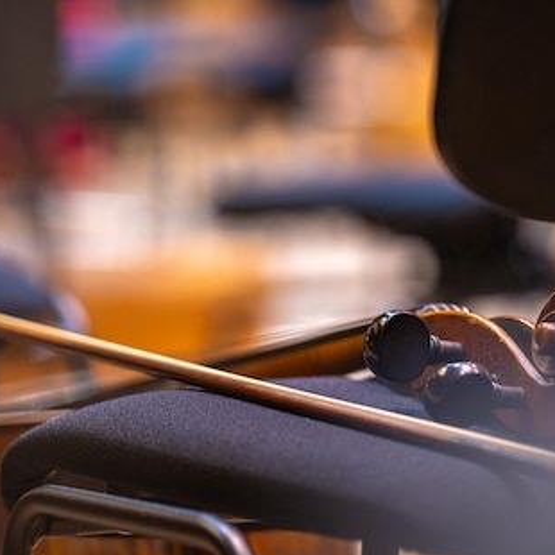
From where the picture was taken, the black tuning peg located at (x=468, y=394) is about 1.3m away.
The range from the camera to the tuning peg located at (x=405, y=348) is 1.3m.
The photo places the violin scroll located at (x=518, y=364) at a depth of 1.3m.
